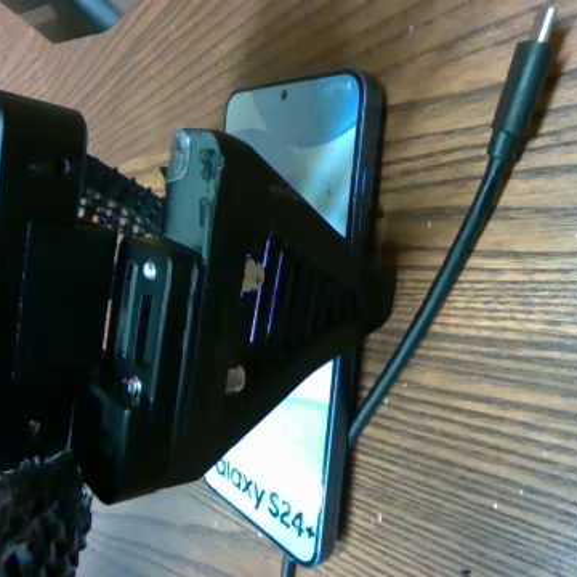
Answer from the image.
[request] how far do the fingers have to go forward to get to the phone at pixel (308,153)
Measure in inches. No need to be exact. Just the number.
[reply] 4
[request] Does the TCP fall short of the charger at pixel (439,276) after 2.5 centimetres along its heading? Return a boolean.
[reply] True
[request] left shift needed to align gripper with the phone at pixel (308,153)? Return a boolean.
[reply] True
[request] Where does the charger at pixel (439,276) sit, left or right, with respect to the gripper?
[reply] right
